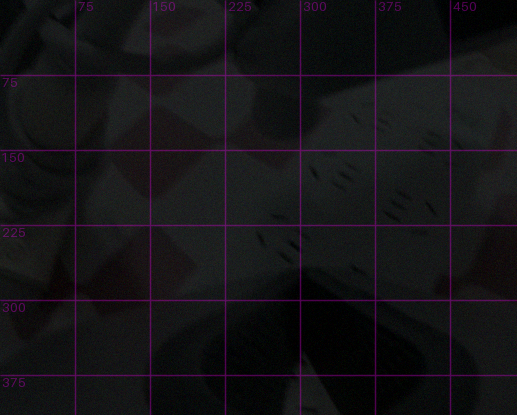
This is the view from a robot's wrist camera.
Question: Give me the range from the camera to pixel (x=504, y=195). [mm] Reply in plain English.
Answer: Its depth is about 133mm.

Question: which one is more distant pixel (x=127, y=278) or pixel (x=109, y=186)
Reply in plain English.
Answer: The farther one is pixel (x=109, y=186).

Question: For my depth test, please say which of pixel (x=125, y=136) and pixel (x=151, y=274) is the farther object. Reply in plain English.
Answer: Pixel (x=125, y=136) is further away.

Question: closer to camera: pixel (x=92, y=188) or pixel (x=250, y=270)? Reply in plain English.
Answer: The closer one is pixel (x=250, y=270).

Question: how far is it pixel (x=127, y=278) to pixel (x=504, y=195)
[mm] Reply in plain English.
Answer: Roughly 238mm in a straight line.

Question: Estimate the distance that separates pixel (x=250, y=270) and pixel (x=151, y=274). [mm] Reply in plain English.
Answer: About 75mm.

